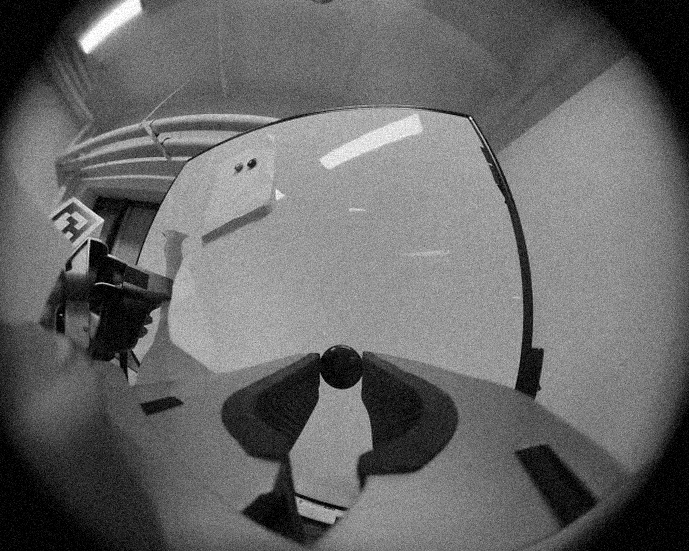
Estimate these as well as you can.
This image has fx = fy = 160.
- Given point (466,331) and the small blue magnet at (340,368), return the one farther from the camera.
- The more distant is point (466,331).
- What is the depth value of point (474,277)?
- The camera is 18.8 centimetres from point (474,277).
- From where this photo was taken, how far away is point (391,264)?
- Approximately 21.4 centimetres.
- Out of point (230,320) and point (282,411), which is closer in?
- Point (282,411) is the nearer one.
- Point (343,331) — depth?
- It's 19.9 centimetres away.
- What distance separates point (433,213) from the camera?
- Around 22.2 centimetres.
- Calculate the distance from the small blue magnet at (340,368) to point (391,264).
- Around 15.2 centimetres, point to point.
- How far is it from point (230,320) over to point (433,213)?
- That's roughly 36.6 centimetres.
